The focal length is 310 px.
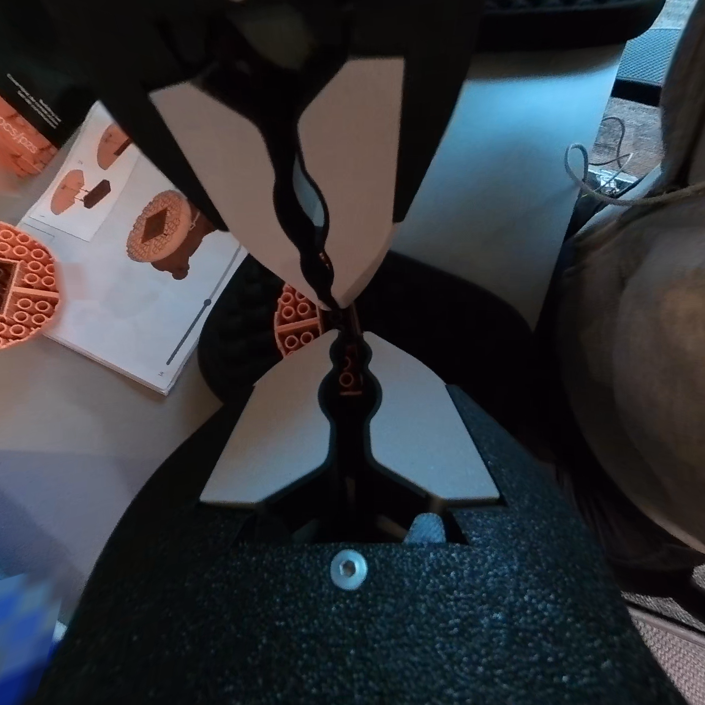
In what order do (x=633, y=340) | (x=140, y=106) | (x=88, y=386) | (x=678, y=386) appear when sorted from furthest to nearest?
(x=88, y=386)
(x=633, y=340)
(x=678, y=386)
(x=140, y=106)

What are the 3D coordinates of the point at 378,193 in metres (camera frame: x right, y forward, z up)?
(0.008, 0.092, 0.047)

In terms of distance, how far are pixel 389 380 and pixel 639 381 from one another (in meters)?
0.144

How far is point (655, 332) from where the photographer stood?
5.61 inches

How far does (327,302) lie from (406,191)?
0.059m

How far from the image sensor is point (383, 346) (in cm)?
11.4

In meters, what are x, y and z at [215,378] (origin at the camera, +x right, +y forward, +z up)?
(-0.077, 0.172, -0.015)

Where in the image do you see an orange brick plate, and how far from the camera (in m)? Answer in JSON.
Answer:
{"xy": [296, 324], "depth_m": 0.150}

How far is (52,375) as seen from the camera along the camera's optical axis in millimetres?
191

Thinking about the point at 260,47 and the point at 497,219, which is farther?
the point at 497,219

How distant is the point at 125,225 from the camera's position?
0.220 meters

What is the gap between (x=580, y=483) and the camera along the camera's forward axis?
0.245 meters

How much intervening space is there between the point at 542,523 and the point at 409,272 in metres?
0.146

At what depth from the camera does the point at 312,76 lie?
7.7 cm

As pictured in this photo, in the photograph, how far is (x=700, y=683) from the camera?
186 millimetres

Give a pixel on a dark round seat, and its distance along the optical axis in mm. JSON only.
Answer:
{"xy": [438, 300], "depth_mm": 175}

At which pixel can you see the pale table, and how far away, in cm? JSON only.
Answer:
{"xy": [83, 426], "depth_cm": 18.1}

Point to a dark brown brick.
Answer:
(345,327)

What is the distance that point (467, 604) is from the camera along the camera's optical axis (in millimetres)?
45

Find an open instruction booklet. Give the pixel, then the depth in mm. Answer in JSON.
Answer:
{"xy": [114, 292], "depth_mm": 205}

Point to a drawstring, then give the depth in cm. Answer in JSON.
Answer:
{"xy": [569, 163], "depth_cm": 21.1}

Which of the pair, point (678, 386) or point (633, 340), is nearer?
point (678, 386)

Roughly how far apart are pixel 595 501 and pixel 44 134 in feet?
1.677
